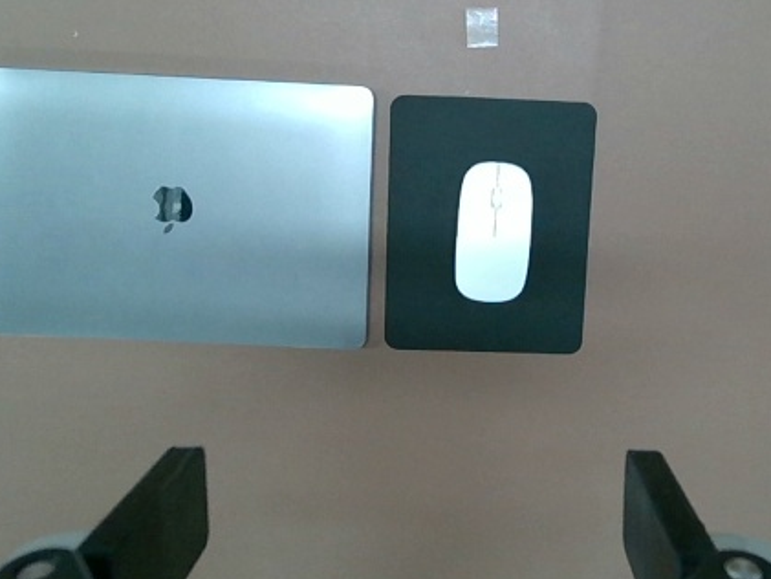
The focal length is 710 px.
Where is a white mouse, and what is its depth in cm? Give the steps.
Location: (495, 218)
Endpoints: (488, 302), (499, 163)
Size in the image = sqrt((499 - 488)^2 + (302 - 163)^2) = 139 px
Actual size: about 11.3 cm
Distance = focal length * actual size / size in the image = 710 * 11.3 / 139 = 57.7 cm
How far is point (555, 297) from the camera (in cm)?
58.1
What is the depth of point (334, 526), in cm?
60.3
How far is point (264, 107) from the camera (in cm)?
54.8
